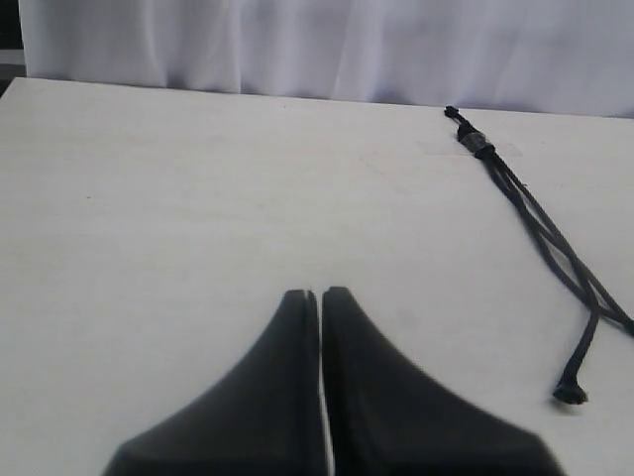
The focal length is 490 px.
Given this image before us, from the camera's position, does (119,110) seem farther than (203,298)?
Yes

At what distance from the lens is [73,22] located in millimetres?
582

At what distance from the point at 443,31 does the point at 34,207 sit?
1.747 feet

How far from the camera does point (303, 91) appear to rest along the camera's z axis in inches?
26.88

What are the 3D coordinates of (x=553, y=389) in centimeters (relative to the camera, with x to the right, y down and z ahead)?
(17.9, 13.1, 37.1)

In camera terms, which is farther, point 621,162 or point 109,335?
point 621,162

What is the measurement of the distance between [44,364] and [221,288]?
0.433 ft

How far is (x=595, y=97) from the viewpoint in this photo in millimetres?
764

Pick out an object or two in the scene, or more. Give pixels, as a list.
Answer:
- cord (540,223)

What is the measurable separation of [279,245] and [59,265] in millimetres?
181

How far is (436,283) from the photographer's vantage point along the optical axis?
442mm

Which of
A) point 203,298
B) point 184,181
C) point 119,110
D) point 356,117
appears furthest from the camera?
point 356,117

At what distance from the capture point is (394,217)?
1.664 ft

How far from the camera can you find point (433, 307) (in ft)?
1.370

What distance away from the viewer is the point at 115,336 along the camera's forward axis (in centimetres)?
35.0

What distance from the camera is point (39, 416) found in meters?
0.300

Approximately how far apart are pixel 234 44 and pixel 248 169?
7.41 inches

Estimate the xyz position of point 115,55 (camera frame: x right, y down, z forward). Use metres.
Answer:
(-0.249, -0.200, 0.612)
